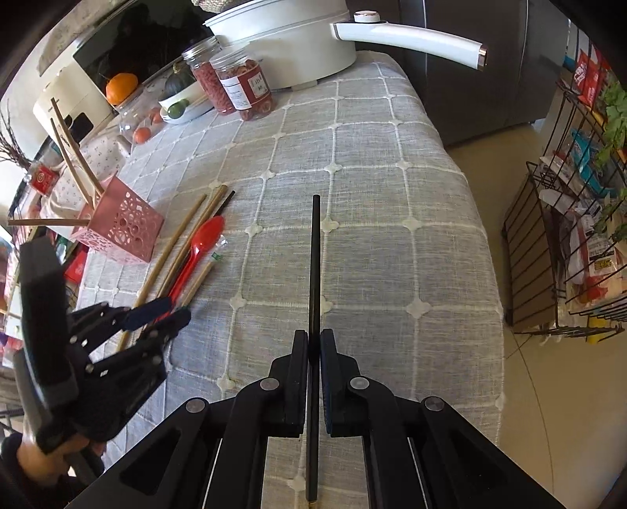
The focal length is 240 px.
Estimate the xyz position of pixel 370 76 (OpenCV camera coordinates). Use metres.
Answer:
(0.086, -0.314, 0.276)

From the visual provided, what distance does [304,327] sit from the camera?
0.579ft

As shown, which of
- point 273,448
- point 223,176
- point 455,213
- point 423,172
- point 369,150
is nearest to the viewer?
point 273,448

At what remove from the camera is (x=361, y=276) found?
180 millimetres

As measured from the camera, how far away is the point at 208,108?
1.110 ft

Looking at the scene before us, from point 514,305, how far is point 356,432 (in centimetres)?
48.6

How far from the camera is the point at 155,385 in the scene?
117mm

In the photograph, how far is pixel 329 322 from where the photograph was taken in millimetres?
174

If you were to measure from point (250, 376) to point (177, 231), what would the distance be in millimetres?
183

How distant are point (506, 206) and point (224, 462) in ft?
2.329

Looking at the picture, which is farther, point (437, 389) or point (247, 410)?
point (437, 389)

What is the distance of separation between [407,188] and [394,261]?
0.074 metres

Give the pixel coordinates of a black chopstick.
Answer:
(314, 266)

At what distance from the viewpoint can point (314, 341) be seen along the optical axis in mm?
113

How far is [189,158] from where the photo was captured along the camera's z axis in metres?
0.301

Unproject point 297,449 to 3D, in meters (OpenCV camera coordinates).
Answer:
(-0.013, 0.126, 0.141)

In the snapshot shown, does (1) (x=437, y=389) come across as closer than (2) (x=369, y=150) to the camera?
Yes

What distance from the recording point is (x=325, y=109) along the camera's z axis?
264 mm
